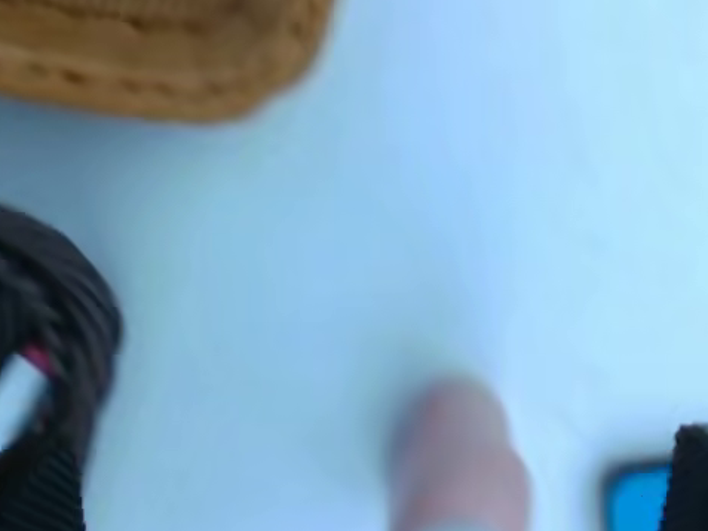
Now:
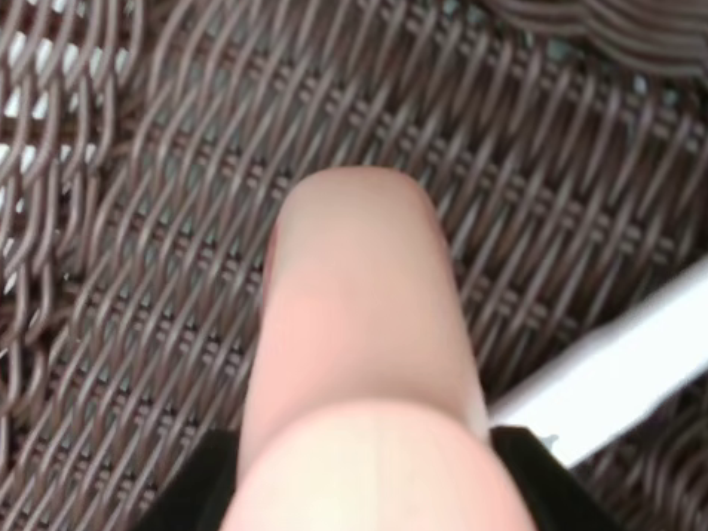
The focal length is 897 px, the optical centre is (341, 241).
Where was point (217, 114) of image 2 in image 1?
out of view
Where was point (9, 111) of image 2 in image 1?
out of view
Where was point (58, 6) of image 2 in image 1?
out of view
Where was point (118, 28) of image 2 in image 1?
out of view
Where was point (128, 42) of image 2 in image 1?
out of view
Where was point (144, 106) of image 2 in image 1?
out of view
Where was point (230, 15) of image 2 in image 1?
out of view
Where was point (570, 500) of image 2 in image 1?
on the gripper
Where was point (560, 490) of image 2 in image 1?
on the gripper
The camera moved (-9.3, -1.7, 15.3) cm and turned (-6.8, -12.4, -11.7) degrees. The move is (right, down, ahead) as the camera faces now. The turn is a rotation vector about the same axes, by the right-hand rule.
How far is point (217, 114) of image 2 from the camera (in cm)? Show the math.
Same point in image 1: out of view, so can't triangulate
Depth by eye ≈ 17.8 cm
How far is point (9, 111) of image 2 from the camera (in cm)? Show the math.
Same point in image 1: out of view, so can't triangulate
Depth by eye ≈ 16.7 cm
